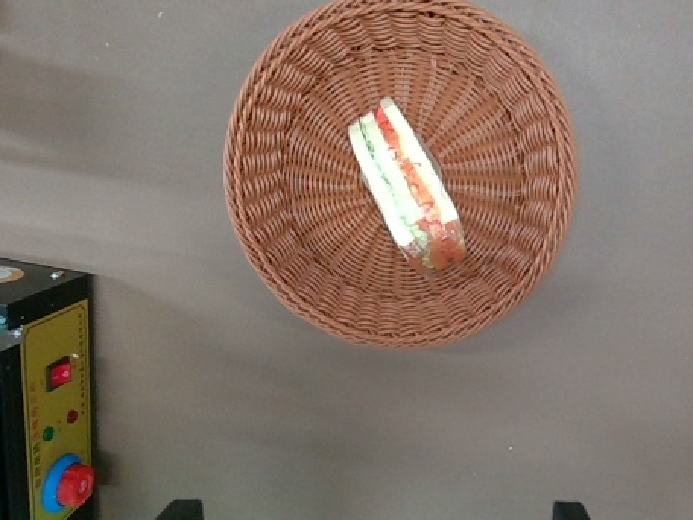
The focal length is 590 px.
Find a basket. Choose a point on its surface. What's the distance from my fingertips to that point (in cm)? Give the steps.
Where the fingertips would meet: at (382, 510), depth: about 16.3 cm
Basket: at (474, 91), depth: about 50.5 cm
Forward = object depth - fingertip depth = 50.5 - 16.3 = 34.2 cm
Right of the fingertips: about 5.4 cm
Down from the fingertips: about -24.9 cm
Total distance = sqrt(forward^2 + right^2 + down^2) = sqrt(34.2^2 + 5.4^2 + (-24.9)^2) = 42.6 cm
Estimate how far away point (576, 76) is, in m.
0.50
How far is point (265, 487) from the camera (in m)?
0.65
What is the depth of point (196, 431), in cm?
63.7
